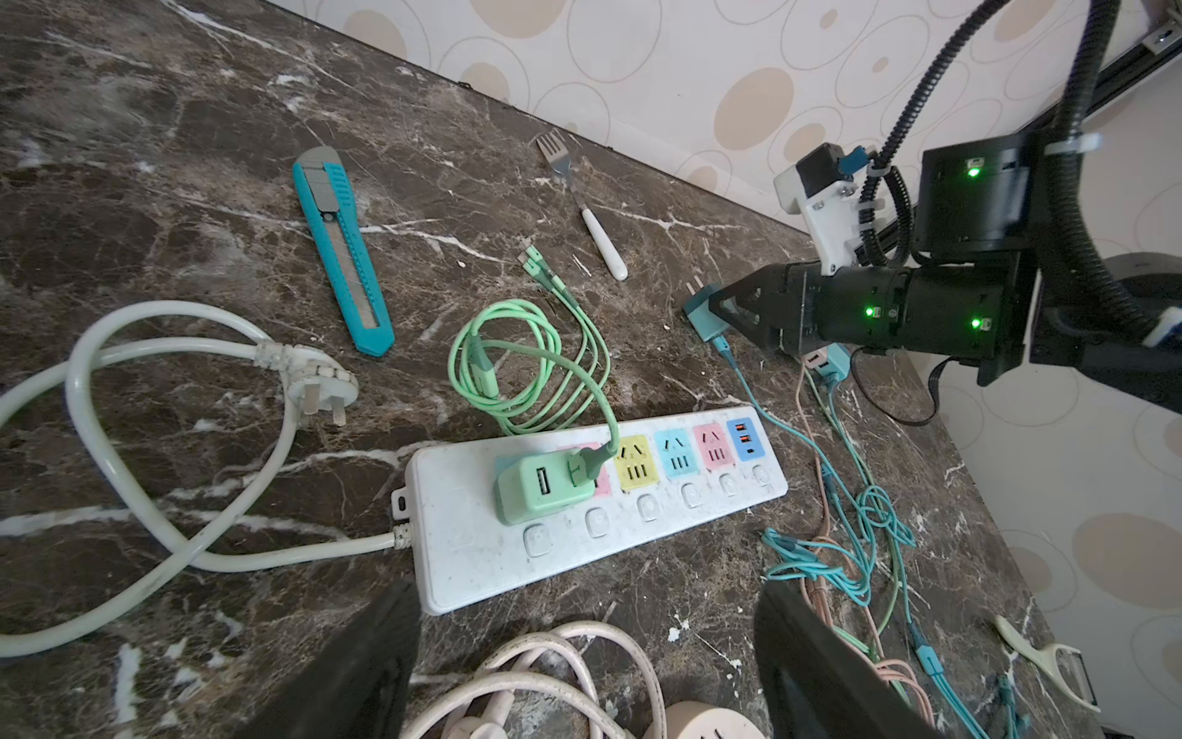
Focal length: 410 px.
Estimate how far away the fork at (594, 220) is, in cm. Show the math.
True span ≈ 17.9 cm
Edges: (544, 133), (627, 277)
Span in pixels = √((627 − 544)² + (277 − 133)²) = 166 px
Distance = focal length × true span ÷ span in pixels = 410 × 17.9 ÷ 166 = 44.2 cm
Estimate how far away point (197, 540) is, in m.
0.17
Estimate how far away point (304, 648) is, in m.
0.19
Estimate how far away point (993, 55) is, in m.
0.53
